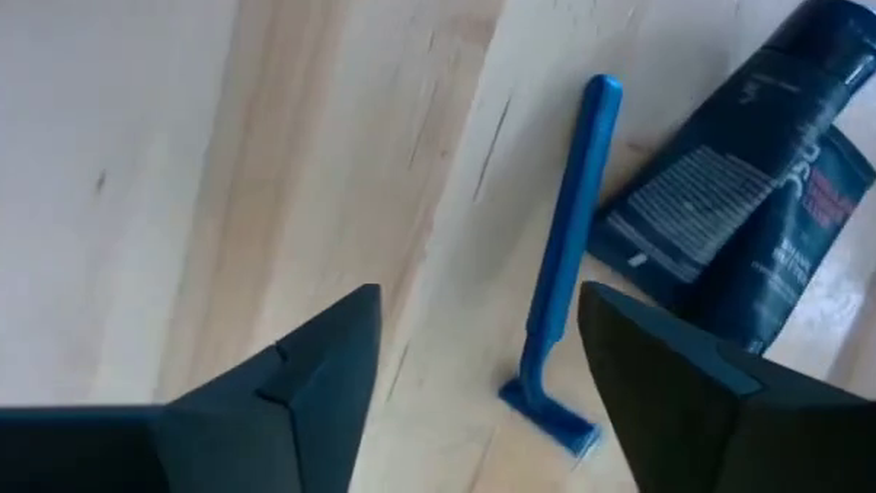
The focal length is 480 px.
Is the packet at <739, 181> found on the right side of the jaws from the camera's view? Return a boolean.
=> True
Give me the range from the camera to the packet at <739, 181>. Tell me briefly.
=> Roughly 14.5 centimeters.
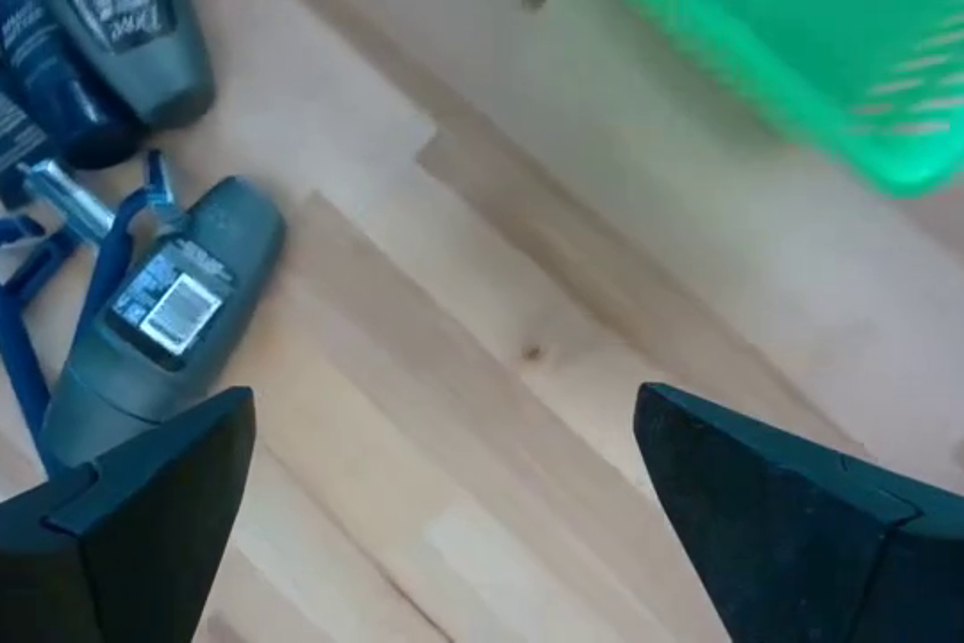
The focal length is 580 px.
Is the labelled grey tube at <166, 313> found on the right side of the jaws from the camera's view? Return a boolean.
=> False
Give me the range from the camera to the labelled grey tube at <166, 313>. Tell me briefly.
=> Roughly 18.6 centimeters.
